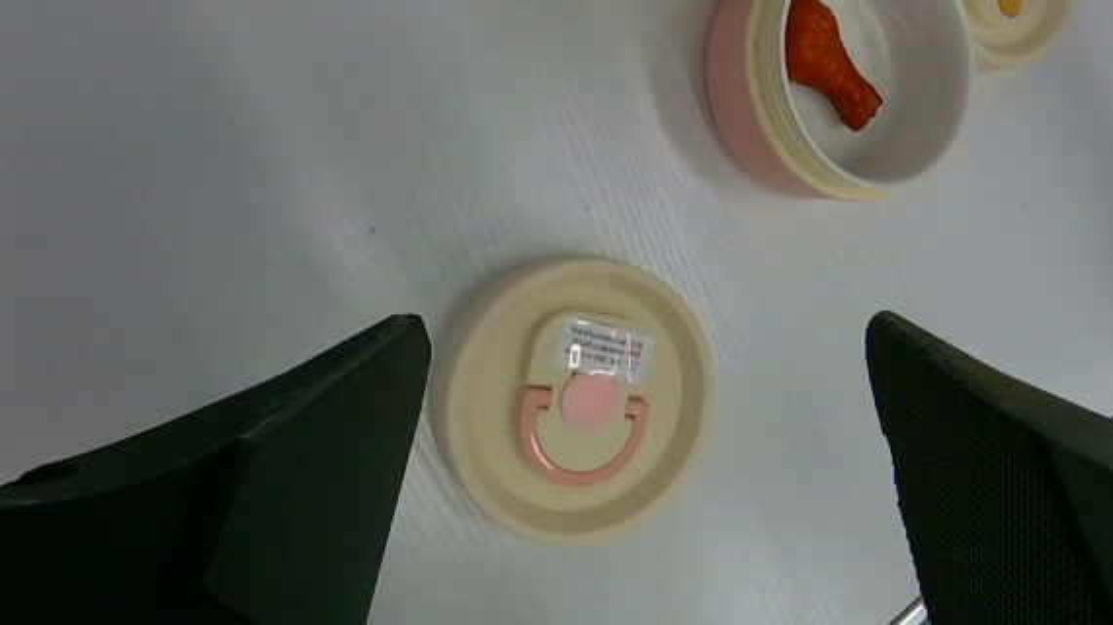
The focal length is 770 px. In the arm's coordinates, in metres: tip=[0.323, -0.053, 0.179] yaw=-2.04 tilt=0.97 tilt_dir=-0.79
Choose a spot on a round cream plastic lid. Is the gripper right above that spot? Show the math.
Round cream plastic lid: at (571, 389)
Where the gripper would land: (469, 297)
Offset right in the image: about 0.037 m
Offset up in the image: about -0.036 m
Image right, in the arm's axes = (cos(yaw), sin(yaw)) = (cos(-2.04), sin(-2.04)) = (-0.452, -0.892)
Image up, in the arm's axes = (-sin(yaw), cos(yaw)) = (0.892, -0.452)
Move = offset right * image right + offset up * image up = 0.037 * (-0.452, -0.892) + (-0.036) * (0.892, -0.452) = (-0.049, -0.017) m
New position = tip + move = (0.323, -0.053) + (-0.049, -0.017) = (0.274, -0.070) m
Distance to move = sqrt((-0.049)^2 + (-0.017)^2) = 0.052 m
Lined up (within 0.02 m)? 0.052 >= 0.02, so no
